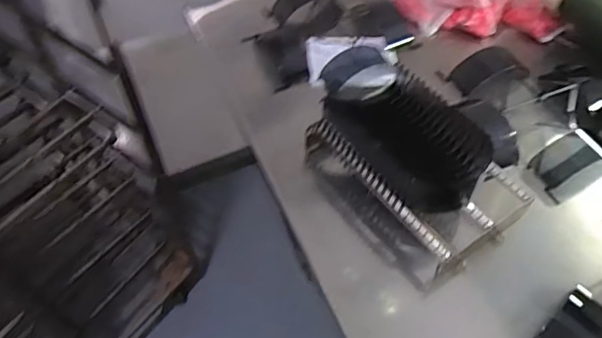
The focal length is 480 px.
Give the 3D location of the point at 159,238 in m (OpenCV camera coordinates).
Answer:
(-0.427, 0.211, 1.437)

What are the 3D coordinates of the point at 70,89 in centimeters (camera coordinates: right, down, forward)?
(-53.6, -18.5, 110.9)

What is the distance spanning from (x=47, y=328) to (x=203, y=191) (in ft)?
2.085

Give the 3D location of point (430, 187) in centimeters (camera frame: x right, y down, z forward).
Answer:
(18.4, 2.7, 68.1)

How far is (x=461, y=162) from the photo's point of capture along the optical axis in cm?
69.3

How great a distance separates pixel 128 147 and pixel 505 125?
804 millimetres

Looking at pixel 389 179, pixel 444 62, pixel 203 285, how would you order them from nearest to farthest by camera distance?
1. pixel 389 179
2. pixel 444 62
3. pixel 203 285

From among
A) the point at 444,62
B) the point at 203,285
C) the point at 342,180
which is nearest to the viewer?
the point at 342,180

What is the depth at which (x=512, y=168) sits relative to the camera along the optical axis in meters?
0.814

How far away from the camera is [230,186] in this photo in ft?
5.624

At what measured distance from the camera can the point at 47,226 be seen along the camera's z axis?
1.044m

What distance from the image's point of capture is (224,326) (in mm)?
1440

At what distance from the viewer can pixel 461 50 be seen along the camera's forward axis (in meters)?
1.054

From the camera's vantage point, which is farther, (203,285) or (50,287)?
(203,285)

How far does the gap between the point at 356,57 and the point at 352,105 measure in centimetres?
28.7

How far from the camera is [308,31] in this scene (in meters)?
1.030

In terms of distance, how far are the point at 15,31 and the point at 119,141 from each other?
0.425 m

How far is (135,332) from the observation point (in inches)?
54.55

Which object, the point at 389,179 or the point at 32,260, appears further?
the point at 32,260

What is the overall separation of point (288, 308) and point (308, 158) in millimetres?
597

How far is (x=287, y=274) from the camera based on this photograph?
4.309 feet

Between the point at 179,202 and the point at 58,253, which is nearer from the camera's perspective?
the point at 58,253

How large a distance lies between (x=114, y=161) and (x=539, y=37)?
98.3 centimetres
